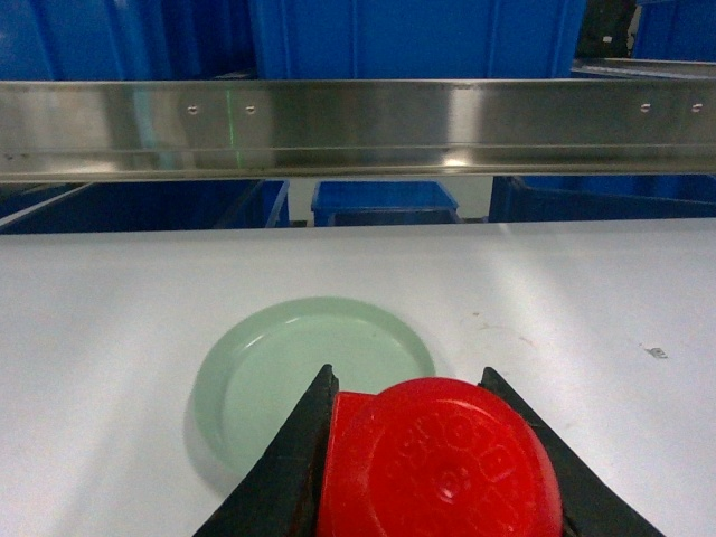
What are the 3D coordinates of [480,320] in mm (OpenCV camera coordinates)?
(106, 39, 422)

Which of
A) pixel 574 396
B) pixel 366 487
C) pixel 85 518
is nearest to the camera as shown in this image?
pixel 366 487

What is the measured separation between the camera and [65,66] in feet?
1.374

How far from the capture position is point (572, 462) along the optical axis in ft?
0.219

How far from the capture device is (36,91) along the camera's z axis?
0.417m

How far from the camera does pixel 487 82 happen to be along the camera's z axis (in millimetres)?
438

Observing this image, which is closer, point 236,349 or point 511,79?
point 236,349

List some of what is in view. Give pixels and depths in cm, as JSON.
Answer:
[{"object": "pale green plate", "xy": [307, 357], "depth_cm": 37.3}, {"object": "red block", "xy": [437, 465], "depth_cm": 6.3}]

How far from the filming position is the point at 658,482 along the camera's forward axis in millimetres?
297

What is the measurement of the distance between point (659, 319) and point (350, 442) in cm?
45.9

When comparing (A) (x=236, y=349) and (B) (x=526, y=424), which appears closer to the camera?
(B) (x=526, y=424)

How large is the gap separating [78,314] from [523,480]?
470mm

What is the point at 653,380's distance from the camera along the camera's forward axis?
367 millimetres

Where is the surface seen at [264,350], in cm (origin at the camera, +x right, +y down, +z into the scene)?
(-8.6, 6.0, 37.8)

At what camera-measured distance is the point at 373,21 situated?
1.368 ft

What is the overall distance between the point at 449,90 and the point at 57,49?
366 mm

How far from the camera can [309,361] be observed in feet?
1.212

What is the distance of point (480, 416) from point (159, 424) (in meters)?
0.321
